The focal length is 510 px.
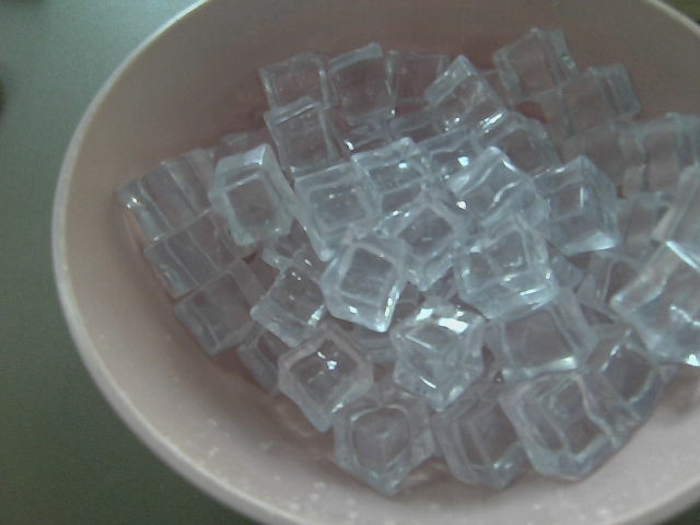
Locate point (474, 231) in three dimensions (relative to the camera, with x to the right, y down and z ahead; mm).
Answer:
(43, -12, 175)

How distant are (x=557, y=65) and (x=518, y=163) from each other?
0.042 metres

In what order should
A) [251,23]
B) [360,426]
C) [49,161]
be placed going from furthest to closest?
[49,161] → [251,23] → [360,426]

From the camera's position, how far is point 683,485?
10.5 cm

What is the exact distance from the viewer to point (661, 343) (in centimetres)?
15.3

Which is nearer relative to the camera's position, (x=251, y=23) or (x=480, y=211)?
(x=480, y=211)

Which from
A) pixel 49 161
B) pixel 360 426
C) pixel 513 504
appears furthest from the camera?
pixel 49 161

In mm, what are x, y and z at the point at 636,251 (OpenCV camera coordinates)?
(98, -5, 175)

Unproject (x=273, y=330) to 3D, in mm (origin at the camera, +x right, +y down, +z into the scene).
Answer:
(-28, 24, 188)

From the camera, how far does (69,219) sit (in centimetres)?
14.8

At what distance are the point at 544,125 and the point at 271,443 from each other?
160 millimetres

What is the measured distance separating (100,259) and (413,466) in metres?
0.121

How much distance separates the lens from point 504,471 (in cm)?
16.3

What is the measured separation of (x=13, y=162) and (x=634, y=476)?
0.317 m

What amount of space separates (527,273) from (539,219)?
0.082 feet

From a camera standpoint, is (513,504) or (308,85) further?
(308,85)

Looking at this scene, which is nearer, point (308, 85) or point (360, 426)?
point (360, 426)

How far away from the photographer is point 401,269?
0.576 ft

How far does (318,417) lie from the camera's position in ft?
0.569

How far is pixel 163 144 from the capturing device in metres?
0.192

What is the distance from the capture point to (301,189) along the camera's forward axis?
7.30 inches

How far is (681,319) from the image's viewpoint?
0.150 meters

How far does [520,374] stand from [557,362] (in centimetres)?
1.2
